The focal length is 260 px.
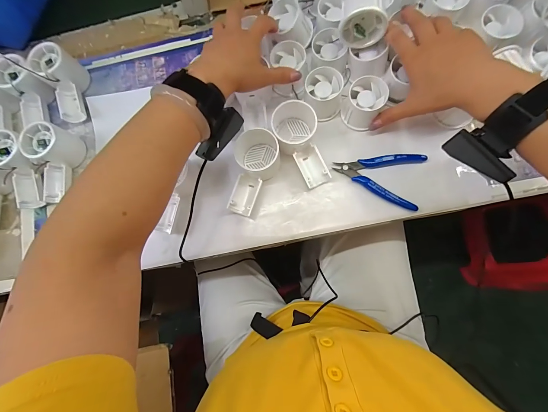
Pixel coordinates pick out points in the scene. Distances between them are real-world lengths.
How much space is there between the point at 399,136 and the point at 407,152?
0.026 meters

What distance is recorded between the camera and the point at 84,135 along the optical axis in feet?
1.400

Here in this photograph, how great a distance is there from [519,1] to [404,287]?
44.9cm

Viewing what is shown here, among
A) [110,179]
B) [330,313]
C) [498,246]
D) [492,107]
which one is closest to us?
[110,179]

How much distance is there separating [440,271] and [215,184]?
100.7 cm

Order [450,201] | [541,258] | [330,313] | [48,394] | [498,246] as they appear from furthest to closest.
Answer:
[498,246]
[541,258]
[330,313]
[450,201]
[48,394]

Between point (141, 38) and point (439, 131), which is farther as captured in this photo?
point (141, 38)

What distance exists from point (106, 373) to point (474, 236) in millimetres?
1160

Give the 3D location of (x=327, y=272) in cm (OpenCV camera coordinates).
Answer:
(10.8, 13.4, 51.7)

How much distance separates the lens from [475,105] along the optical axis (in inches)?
10.30

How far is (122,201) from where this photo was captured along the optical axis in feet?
0.681

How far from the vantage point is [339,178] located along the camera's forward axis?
367 millimetres

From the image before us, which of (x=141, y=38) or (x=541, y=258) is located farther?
(x=541, y=258)

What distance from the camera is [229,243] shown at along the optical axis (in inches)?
14.63

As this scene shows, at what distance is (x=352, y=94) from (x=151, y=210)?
0.295 meters

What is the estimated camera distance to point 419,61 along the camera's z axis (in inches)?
11.66

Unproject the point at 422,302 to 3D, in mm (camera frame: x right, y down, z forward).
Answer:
(579, 377, 998)

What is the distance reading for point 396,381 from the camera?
20.2 centimetres

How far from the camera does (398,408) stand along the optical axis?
0.611ft

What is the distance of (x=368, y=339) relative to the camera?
24.3cm

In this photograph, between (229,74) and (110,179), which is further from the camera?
(229,74)

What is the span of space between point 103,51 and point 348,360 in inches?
23.40

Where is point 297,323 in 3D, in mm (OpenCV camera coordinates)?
(34, 166, 364)
